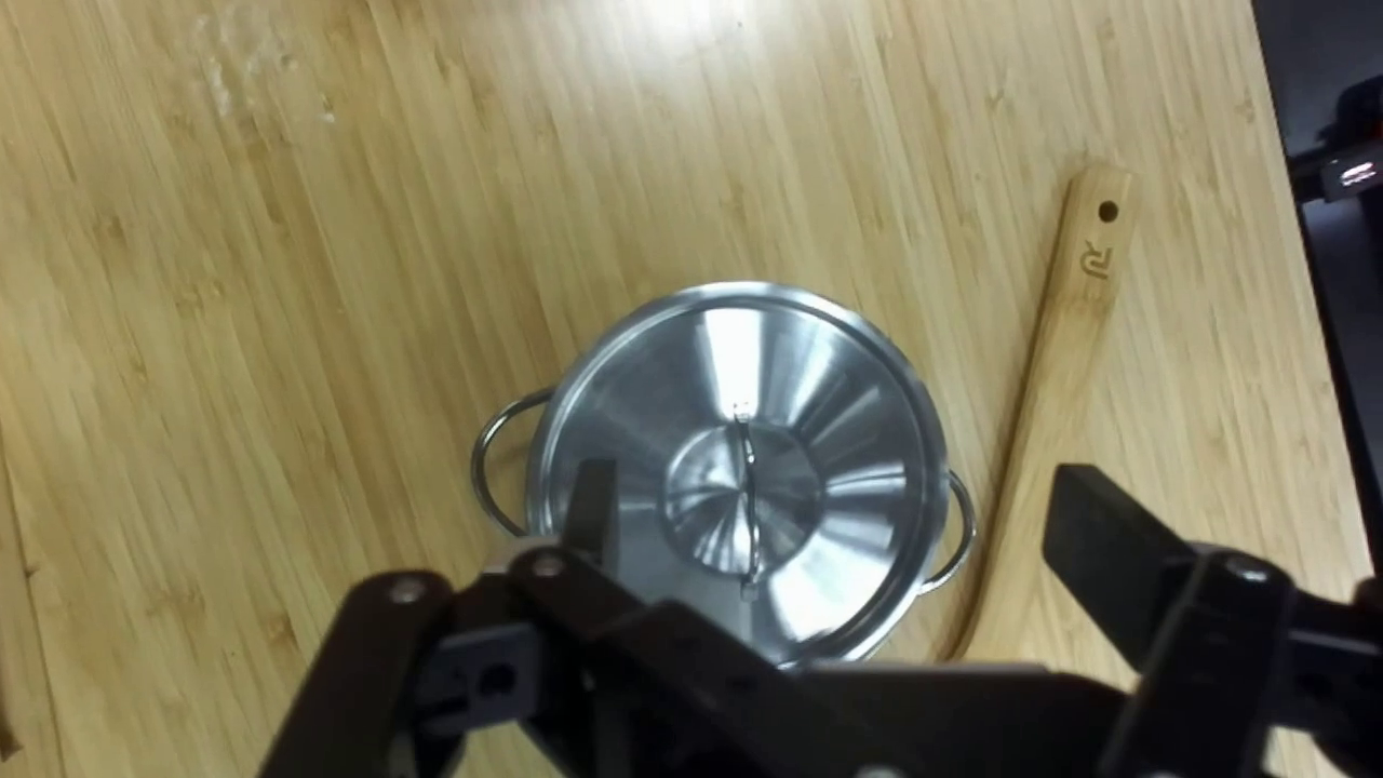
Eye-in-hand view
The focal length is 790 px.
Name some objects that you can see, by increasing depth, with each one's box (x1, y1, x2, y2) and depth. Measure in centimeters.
silver metal pot: [471, 282, 977, 666]; 21.4 cm
wooden spatula: [955, 164, 1141, 660]; 28.3 cm

